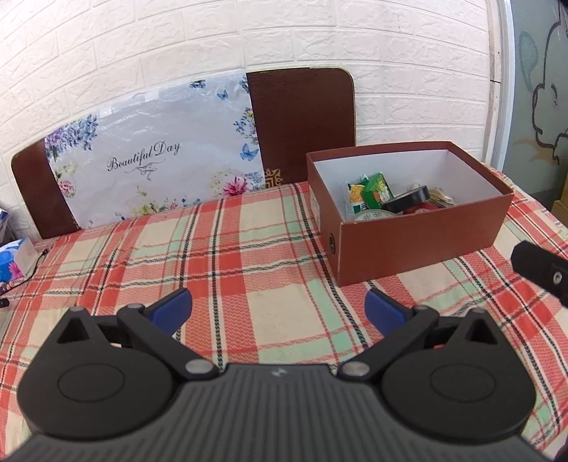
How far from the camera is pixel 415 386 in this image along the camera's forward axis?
4.8 centimetres

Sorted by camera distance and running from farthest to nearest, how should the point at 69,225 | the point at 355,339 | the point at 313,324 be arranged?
the point at 69,225 > the point at 313,324 > the point at 355,339

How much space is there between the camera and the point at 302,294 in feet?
0.997

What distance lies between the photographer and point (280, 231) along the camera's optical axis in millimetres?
403

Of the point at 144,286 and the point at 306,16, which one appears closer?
the point at 144,286

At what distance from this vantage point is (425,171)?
1.334ft

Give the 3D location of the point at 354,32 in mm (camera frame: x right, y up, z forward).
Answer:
(151, 381, 394)

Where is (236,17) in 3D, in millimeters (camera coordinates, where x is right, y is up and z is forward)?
(-70, 375, 356)

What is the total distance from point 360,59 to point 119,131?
1.587 feet

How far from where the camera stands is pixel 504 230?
33.1 centimetres

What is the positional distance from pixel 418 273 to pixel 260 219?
25.7cm

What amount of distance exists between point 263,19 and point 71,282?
0.571 meters

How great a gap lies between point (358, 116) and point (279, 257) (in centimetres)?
34.4

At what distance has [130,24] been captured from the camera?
1.044 feet

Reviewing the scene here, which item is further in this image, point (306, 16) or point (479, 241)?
point (306, 16)

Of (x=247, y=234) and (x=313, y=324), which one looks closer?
(x=313, y=324)

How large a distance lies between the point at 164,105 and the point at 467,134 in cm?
73.1

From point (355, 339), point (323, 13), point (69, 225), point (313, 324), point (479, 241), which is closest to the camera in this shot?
point (355, 339)

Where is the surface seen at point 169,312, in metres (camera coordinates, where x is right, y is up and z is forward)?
(-0.048, -0.038, 0.110)

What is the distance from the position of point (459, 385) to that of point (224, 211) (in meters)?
0.448

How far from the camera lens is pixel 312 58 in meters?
0.419

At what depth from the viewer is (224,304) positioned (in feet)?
0.990

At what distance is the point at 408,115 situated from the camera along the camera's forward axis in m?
0.504
